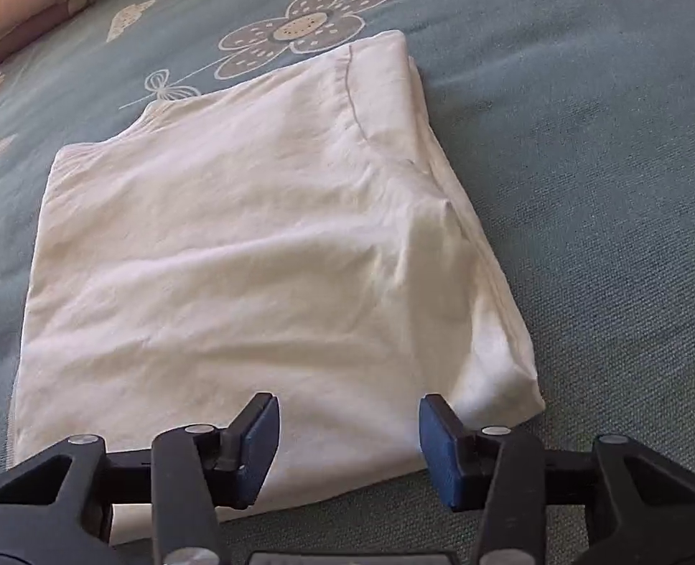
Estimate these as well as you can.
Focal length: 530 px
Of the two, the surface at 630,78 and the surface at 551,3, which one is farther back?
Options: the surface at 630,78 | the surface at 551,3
the surface at 551,3

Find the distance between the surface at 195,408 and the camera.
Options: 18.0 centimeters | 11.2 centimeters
18.0 centimeters

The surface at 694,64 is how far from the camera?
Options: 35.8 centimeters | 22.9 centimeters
22.9 centimeters

